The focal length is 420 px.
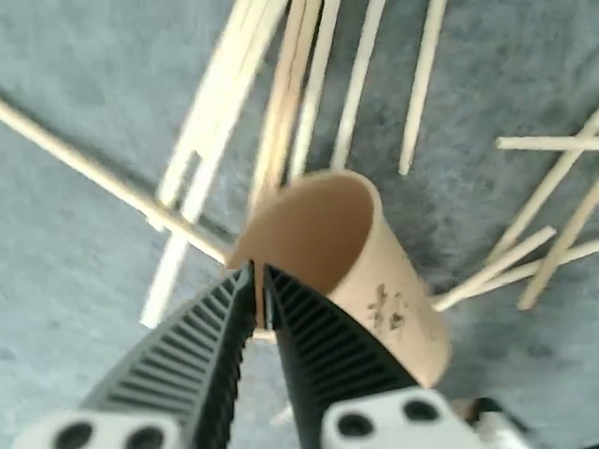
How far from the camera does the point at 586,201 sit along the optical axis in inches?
7.85

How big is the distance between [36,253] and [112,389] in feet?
0.536

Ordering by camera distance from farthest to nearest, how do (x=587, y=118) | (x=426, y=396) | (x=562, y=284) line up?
(x=562, y=284), (x=587, y=118), (x=426, y=396)

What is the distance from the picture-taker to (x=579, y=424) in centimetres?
25.8

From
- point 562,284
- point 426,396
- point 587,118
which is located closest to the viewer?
point 426,396

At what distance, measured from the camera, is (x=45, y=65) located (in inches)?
6.99

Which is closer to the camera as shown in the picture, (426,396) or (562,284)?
(426,396)

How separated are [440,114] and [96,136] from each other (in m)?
0.152

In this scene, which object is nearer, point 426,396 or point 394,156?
point 426,396

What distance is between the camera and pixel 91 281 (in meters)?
0.221

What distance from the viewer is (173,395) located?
3.22 inches

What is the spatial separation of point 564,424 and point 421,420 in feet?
0.812

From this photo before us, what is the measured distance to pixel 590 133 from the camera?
0.605 feet

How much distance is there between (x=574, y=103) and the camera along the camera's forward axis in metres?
0.182

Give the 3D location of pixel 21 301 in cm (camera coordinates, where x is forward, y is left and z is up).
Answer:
(22.6, 14.7, -4.1)

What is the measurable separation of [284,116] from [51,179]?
11.3 centimetres

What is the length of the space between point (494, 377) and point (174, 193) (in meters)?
0.205

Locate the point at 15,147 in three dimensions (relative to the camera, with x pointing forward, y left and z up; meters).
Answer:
(0.192, 0.128, 0.035)

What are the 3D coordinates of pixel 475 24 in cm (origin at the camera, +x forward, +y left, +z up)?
(17.0, -7.1, 8.0)

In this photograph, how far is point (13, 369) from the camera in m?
0.246

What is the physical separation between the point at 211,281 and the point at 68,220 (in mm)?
75

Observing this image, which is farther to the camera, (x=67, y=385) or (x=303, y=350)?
(x=67, y=385)

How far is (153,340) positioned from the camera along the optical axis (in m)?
0.095
